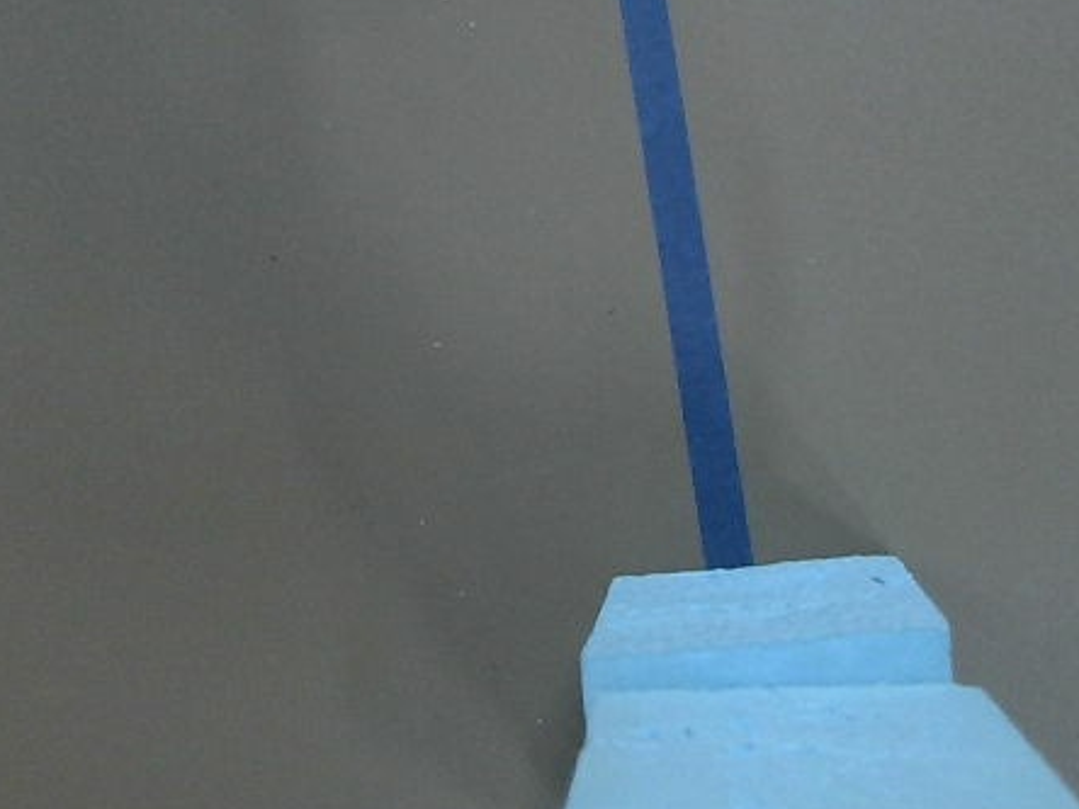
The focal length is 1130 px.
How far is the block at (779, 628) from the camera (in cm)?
18.5
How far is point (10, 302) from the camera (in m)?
0.237
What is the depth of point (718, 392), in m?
0.236
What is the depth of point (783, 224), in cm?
23.8
